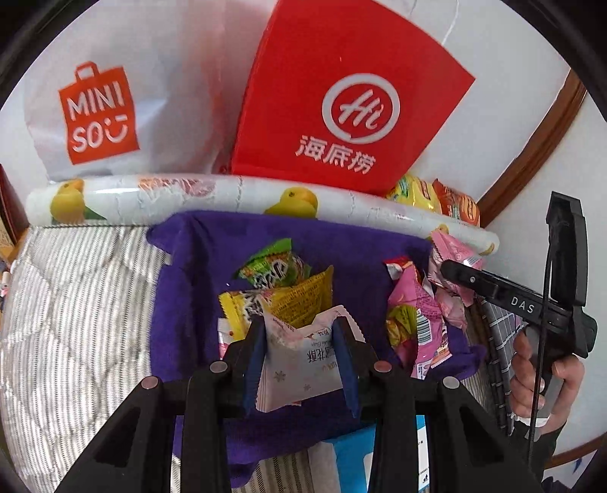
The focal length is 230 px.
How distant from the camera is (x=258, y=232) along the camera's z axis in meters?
0.230

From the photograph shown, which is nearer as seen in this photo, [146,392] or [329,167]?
[146,392]

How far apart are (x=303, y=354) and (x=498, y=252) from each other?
0.726m

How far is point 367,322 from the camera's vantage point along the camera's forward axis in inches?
9.59

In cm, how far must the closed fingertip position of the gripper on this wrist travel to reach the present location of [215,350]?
9.0

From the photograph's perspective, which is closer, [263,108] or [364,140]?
[263,108]

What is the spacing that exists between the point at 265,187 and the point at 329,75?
127 millimetres

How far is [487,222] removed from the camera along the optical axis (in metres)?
0.547

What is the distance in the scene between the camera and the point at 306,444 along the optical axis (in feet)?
0.418

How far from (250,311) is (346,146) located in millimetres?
202

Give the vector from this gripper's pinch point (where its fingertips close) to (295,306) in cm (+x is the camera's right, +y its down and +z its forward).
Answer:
(-0.2, -0.6, 2.0)

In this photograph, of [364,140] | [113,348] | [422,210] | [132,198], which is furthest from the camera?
[422,210]

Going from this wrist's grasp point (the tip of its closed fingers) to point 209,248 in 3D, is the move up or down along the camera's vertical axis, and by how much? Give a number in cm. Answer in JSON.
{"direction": "up", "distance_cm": 4.9}

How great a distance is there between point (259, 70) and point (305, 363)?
228 mm

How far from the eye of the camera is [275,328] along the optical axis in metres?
0.120

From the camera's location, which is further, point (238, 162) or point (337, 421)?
point (238, 162)

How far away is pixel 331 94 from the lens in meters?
0.177

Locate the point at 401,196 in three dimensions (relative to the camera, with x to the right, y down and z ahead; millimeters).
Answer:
(170, -111, 350)

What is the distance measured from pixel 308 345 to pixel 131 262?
19.2 centimetres

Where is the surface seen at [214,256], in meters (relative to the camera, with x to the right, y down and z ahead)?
(-0.082, -0.007, 0.213)

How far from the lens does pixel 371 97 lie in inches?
7.09

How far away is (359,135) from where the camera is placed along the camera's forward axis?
0.729 ft

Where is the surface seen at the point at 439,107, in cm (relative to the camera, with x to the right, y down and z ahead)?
(16.0, -17.9, 18.5)

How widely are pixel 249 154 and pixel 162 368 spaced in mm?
221

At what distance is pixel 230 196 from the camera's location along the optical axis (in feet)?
0.667

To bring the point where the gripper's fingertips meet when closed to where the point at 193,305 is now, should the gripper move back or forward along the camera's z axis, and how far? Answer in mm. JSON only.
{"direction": "forward", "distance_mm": 36}

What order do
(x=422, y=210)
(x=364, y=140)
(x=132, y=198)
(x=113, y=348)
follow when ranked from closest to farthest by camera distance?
(x=113, y=348) < (x=132, y=198) < (x=364, y=140) < (x=422, y=210)
